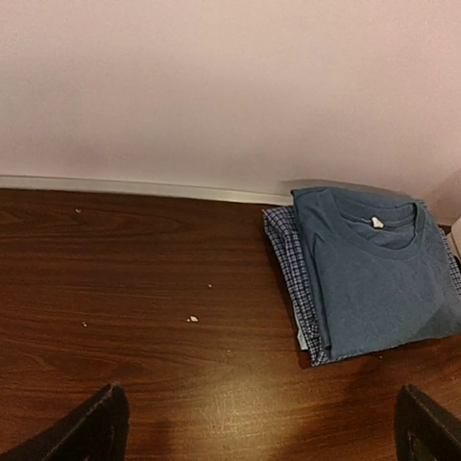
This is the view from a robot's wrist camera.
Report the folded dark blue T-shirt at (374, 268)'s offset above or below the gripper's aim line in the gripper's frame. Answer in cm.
10.5 centimetres down.

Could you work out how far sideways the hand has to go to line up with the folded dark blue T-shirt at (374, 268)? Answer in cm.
14.2 centimetres to the right.

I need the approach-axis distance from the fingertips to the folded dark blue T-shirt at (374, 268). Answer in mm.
About 278 millimetres.

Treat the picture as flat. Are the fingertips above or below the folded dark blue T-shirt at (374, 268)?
Below.

